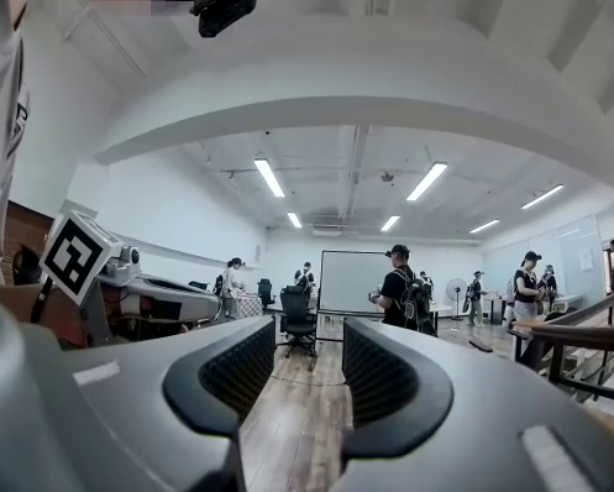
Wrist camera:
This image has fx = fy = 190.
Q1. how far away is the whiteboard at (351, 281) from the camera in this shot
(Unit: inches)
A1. Its depth is about 108.8 inches.

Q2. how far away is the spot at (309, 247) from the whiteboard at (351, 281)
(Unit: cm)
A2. Straight line: 304.2 centimeters.

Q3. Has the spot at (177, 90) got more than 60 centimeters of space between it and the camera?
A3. Yep.

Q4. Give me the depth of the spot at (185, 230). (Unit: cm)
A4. The depth is 318.3 centimeters.

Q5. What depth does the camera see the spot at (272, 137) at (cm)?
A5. The spot at (272, 137) sits about 277.6 centimeters away.

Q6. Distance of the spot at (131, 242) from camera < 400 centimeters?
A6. Yep.

